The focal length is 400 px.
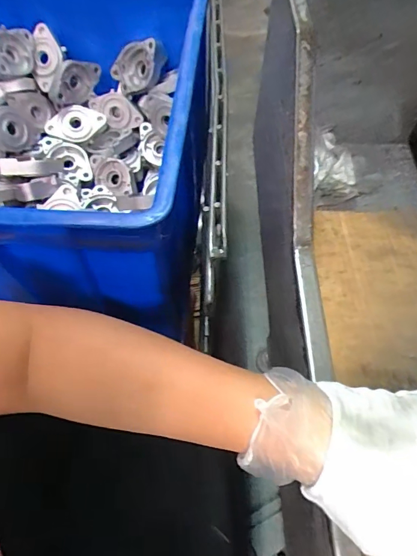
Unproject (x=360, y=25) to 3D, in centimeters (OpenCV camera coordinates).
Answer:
(19.4, -32.4, 51.2)

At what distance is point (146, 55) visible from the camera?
25.83 inches

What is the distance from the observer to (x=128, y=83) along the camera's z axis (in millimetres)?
683

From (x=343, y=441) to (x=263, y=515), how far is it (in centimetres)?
85.5

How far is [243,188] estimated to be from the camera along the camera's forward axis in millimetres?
1490

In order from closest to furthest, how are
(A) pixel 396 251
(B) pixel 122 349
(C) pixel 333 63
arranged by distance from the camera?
(B) pixel 122 349 → (A) pixel 396 251 → (C) pixel 333 63

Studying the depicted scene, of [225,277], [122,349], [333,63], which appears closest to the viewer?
[122,349]

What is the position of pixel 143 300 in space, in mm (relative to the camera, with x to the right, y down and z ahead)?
(-70, 24, 431)

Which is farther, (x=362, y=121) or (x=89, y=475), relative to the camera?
(x=362, y=121)

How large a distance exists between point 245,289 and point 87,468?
90.4cm

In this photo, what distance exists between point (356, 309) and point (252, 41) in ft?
7.560

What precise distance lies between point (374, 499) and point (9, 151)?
628 millimetres

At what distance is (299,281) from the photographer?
0.333 m

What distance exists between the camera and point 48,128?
0.668 metres

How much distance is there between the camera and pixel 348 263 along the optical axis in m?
0.368

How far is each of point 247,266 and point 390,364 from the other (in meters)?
1.043

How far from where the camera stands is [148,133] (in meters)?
0.709

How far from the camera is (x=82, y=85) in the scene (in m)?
0.686

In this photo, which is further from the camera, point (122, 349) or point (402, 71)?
point (402, 71)

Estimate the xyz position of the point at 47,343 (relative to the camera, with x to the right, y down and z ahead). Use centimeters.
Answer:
(-11.5, 4.6, 28.5)

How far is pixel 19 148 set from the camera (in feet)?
1.980

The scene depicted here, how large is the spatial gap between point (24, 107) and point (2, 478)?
22.63 inches

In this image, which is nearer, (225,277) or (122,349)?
(122,349)
